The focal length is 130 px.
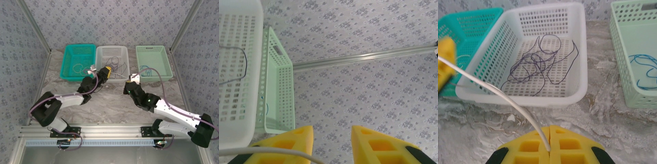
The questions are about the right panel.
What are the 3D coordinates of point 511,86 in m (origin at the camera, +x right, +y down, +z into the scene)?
(-0.103, 0.013, 0.378)

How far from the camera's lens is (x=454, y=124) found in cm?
34.5

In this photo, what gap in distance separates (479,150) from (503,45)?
294 millimetres

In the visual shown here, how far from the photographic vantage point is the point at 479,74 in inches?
12.66

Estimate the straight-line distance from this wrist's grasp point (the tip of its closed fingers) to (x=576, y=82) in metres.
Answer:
0.190

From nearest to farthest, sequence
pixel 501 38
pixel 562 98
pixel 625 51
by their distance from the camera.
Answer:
pixel 562 98, pixel 625 51, pixel 501 38

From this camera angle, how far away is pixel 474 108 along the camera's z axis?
0.363m

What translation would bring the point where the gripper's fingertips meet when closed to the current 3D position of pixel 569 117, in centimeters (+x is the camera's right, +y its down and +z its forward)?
(4.7, 4.6, 21.1)

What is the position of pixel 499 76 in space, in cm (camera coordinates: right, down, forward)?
(-13.8, -1.6, 38.3)

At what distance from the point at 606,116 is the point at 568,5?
1.111 feet

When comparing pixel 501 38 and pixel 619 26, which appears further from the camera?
pixel 619 26

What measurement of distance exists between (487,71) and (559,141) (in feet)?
1.069

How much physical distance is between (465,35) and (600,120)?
61.0 cm

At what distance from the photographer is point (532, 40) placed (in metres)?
0.489

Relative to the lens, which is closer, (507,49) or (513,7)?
(507,49)

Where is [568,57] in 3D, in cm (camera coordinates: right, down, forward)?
(6.3, -7.4, 40.7)

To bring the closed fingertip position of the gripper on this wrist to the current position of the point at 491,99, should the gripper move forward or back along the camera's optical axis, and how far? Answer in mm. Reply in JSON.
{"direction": "forward", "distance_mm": 148}

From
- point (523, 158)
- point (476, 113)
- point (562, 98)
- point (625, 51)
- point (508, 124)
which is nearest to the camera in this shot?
point (523, 158)

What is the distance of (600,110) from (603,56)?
177 millimetres

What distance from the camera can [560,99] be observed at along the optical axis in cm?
21.7

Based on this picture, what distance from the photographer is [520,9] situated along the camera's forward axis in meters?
0.442

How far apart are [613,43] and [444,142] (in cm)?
52.3

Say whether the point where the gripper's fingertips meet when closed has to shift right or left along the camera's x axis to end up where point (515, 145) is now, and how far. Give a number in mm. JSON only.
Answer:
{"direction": "left", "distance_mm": 17}

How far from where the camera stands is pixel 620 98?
0.310m

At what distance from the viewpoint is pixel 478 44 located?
1.174ft

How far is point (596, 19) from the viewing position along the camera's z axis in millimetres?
532

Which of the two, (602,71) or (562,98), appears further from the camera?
(602,71)
